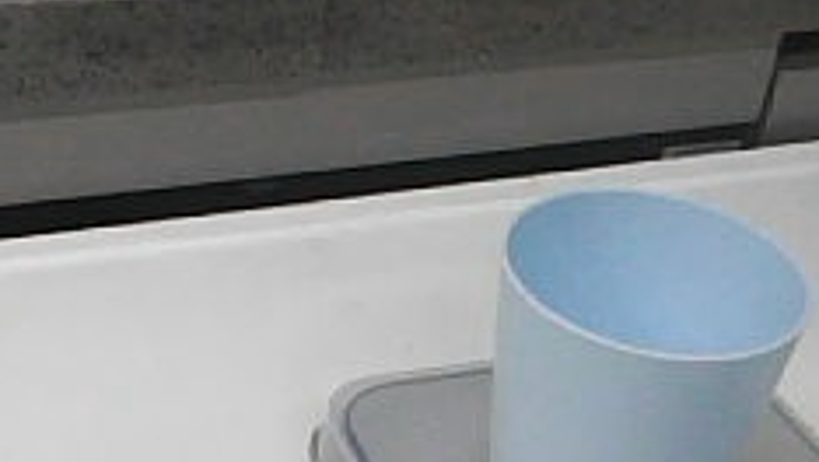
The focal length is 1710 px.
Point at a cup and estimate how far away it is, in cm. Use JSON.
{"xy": [652, 313], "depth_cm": 45.4}
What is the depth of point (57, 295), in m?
0.602
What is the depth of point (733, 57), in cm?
71.5
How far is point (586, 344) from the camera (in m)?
0.397
